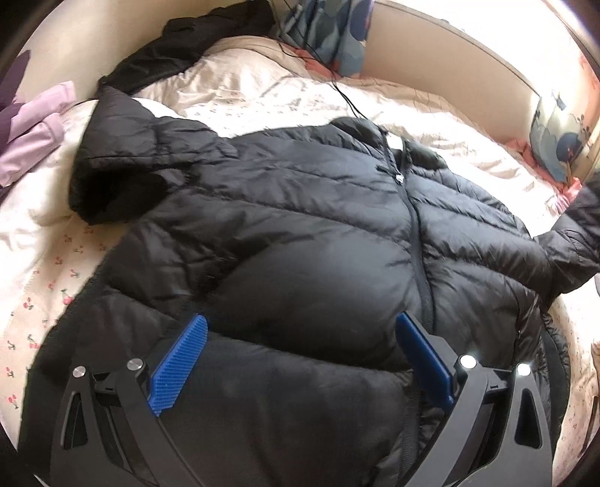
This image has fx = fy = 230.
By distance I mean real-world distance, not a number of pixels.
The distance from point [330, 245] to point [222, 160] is 6.3 in.
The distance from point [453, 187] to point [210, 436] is 17.8 in.
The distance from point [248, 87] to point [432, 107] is 24.8 in.
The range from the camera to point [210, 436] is 3.4 in.
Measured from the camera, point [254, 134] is 12.7 in away.
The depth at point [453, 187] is 13.0 in.
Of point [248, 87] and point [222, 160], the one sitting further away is point [248, 87].
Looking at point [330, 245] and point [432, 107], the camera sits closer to point [330, 245].
